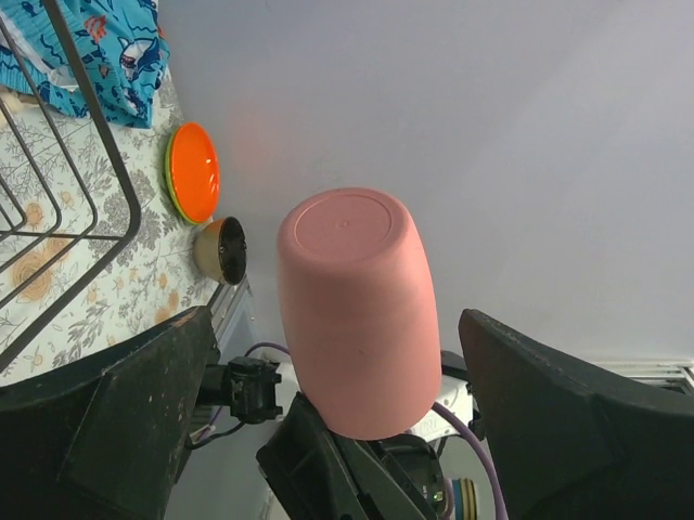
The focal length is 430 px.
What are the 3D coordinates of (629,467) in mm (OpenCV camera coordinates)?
(43, 30, 62)

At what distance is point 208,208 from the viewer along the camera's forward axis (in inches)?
27.33

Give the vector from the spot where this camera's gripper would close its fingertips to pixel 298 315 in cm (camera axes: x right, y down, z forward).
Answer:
(-1.4, 0.3, 2.1)

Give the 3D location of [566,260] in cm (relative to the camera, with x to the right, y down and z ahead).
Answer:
(42.7, -0.6, 79.1)

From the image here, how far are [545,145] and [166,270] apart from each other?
24.33 inches

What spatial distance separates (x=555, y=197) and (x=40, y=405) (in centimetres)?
79.6

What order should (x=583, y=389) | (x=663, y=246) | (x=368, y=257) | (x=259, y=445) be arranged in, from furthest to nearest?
(x=259, y=445) > (x=663, y=246) > (x=368, y=257) > (x=583, y=389)

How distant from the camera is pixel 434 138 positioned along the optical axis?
0.694m

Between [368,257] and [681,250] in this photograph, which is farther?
[681,250]

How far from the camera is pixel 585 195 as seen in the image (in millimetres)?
720

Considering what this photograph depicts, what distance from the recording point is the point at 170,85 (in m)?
0.633

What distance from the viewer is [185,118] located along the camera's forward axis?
0.714 meters

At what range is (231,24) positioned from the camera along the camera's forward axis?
2.081 feet

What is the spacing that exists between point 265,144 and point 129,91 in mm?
272

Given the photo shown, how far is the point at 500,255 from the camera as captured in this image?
0.800 m

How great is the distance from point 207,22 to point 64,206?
382 millimetres

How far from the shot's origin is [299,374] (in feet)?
0.652

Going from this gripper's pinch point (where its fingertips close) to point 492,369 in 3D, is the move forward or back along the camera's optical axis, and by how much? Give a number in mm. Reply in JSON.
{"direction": "back", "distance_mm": 33}

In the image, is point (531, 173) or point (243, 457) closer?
point (531, 173)

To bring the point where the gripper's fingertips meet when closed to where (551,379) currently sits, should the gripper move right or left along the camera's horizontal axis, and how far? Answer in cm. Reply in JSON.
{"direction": "right", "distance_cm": 4.4}

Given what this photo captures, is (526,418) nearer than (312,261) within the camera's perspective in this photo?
Yes

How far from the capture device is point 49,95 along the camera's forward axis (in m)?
0.372

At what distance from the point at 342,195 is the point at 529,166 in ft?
2.046

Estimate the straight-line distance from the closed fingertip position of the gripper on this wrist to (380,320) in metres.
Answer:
0.020

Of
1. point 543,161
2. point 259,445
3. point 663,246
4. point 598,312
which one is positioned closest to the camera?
point 543,161

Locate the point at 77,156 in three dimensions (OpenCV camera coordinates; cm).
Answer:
(-27.4, -11.3, 44.2)

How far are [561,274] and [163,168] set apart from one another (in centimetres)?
72.4
